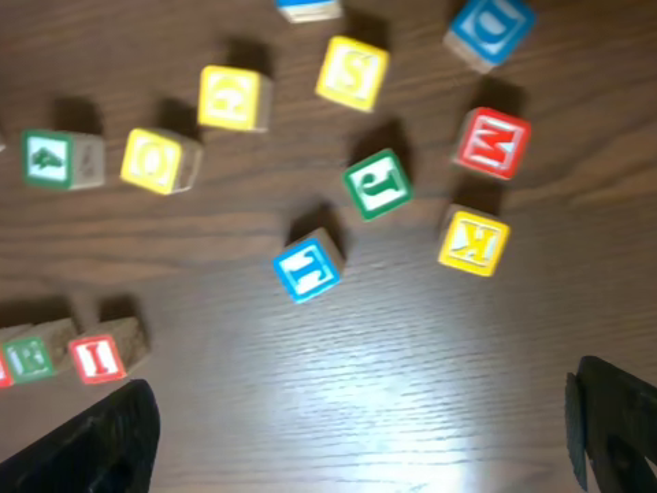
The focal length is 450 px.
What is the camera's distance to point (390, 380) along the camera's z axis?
0.294 metres

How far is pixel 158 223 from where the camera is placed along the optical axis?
0.292m

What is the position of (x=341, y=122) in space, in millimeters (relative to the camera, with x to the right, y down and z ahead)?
(8, -73, 261)

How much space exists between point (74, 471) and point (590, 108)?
0.904 feet

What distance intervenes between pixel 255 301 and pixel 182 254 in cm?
5.6

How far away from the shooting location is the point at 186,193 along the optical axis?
285 millimetres

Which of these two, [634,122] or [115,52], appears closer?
[634,122]

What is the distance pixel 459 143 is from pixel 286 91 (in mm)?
104

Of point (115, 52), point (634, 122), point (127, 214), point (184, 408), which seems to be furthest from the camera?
point (184, 408)

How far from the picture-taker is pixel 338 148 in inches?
10.43

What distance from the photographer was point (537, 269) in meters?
0.264

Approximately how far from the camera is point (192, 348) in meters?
0.309

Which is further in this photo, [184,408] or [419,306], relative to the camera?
[184,408]

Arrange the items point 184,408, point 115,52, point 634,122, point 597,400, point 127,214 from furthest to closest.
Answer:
point 184,408, point 127,214, point 115,52, point 634,122, point 597,400

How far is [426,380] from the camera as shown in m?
0.290

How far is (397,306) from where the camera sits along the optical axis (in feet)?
0.924

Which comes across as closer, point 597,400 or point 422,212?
point 597,400

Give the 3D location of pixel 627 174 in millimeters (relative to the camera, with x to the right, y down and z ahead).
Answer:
(172, -41, 244)

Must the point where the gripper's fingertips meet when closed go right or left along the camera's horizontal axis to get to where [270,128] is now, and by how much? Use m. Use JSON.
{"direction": "left", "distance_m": 0.039}

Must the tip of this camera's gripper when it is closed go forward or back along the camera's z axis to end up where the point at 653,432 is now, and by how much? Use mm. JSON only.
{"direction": "back", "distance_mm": 27}

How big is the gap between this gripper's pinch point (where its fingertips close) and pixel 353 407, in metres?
0.221

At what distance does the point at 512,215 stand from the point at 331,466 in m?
0.212

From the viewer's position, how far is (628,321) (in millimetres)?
262

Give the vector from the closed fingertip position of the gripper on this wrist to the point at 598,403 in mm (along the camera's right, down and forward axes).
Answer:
(48, -4, -11)

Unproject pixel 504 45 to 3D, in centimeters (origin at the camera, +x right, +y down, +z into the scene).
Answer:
(8.7, -9.9, 21.2)

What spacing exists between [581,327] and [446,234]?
0.368 feet

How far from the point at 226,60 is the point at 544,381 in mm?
280
